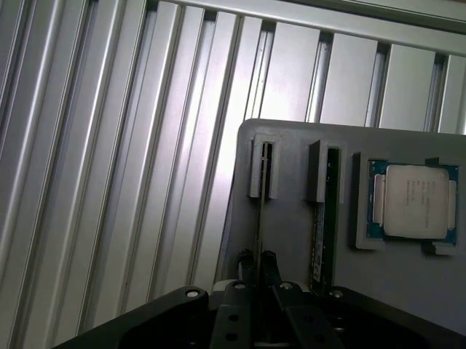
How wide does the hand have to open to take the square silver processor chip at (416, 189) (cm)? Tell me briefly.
Around 3.8 cm, I'd say.
